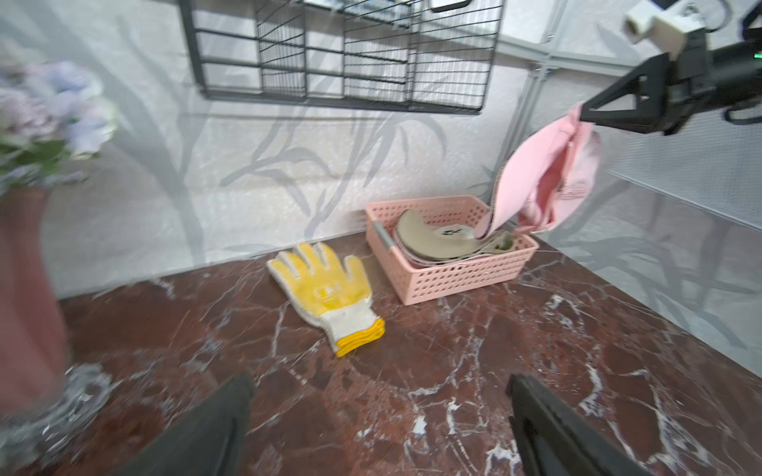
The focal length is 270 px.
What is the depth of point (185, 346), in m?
0.350
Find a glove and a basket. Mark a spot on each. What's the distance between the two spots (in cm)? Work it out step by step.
Glove: pixel (329, 294), depth ≈ 43.9 cm
Basket: pixel (419, 285), depth ≈ 43.1 cm
Difference across the image ≈ 14.7 cm
Depth difference = 43.9 − 43.1 = 0.8 cm
Total distance = √(difference across the image² + depth difference²) = √(14.7² + 0.8²) = 14.7 cm
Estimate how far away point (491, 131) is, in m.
0.749
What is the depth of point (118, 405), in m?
0.288
